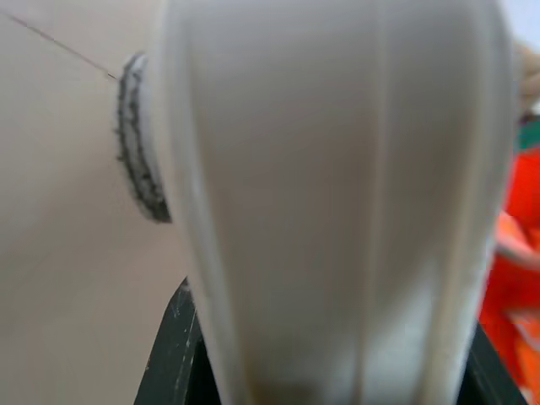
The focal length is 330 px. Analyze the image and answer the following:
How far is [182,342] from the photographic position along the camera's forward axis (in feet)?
0.199

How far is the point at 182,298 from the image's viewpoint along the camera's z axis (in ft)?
0.222

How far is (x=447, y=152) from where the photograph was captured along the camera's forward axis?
0.053 metres

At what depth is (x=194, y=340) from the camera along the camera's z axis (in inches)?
2.42

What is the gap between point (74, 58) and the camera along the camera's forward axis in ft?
0.529

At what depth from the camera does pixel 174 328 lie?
0.063m

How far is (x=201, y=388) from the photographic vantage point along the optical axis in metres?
0.058

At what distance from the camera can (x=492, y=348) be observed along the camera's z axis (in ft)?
0.202

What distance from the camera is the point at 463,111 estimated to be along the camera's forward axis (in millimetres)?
52
